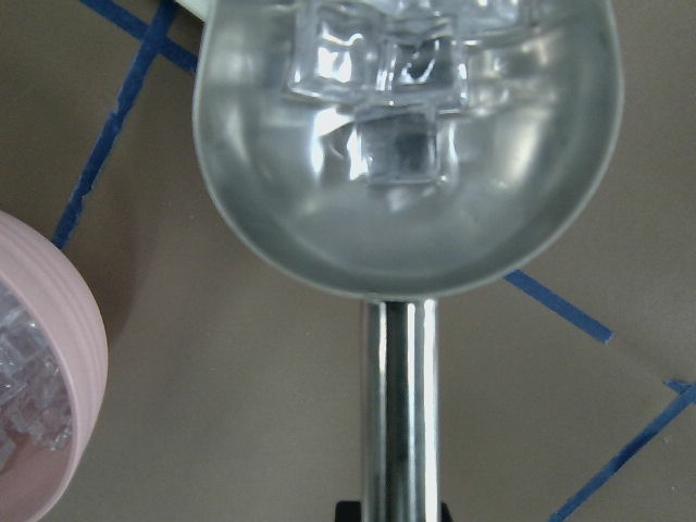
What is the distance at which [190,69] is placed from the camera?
0.28m

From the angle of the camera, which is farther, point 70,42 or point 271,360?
point 271,360

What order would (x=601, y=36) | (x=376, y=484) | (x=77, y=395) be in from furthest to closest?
(x=77, y=395), (x=601, y=36), (x=376, y=484)

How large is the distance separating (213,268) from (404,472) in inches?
9.54

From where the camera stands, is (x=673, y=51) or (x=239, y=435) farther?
(x=239, y=435)

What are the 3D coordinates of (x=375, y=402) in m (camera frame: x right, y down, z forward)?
(0.005, 0.028, 0.097)

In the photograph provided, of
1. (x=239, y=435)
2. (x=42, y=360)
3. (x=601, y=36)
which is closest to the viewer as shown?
(x=601, y=36)

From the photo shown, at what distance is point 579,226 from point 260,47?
0.762 ft

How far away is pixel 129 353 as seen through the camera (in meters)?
0.34

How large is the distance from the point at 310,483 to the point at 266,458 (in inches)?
1.48

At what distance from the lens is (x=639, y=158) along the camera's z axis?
0.924 ft

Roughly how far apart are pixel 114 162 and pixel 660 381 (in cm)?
36.9

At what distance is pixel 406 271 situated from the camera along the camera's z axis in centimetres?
11.7

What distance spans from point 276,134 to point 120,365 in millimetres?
272

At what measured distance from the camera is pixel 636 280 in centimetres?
30.5

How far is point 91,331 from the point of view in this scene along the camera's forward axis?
0.865 feet

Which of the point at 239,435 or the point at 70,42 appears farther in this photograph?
the point at 239,435

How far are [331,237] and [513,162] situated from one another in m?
0.05

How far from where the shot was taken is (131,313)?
1.077ft

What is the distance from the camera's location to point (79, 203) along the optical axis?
1.000 feet

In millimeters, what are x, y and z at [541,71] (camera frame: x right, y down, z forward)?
(52, -51, 136)

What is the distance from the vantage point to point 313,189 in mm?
129

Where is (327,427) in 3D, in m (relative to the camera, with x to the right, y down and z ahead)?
(-0.015, 0.118, 0.351)
